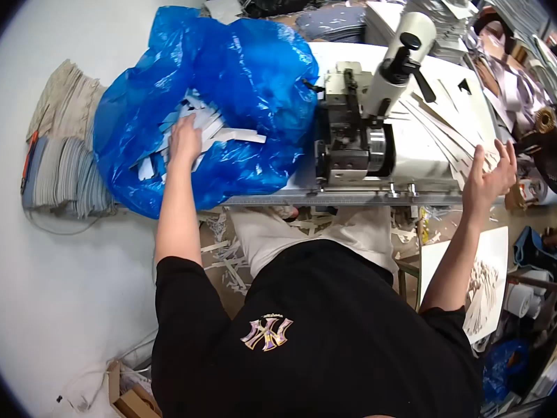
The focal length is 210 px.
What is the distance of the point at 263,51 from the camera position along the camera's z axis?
39.8 centimetres

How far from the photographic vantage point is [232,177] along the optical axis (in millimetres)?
508

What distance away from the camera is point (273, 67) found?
410 millimetres

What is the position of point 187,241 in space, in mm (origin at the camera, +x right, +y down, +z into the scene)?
(-166, 59, 361)

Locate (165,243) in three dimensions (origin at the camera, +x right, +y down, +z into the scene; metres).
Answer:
(-0.205, 0.062, 0.346)

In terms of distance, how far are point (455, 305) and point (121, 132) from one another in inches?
30.24

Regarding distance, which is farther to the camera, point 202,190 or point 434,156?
point 202,190

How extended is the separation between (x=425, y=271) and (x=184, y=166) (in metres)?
0.825

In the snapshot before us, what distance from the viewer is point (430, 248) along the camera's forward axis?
2.058 feet

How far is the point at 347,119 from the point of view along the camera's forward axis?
0.360m

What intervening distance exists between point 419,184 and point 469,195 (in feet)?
0.648

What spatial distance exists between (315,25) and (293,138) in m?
1.151

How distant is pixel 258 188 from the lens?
0.507m

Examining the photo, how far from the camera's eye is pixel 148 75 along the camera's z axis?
0.345 metres

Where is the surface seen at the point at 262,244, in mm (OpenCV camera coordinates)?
(-47, 106, 625)

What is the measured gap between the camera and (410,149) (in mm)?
344

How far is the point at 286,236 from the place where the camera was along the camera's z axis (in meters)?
0.680

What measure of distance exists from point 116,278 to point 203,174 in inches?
20.35

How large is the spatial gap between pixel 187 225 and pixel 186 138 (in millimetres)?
205
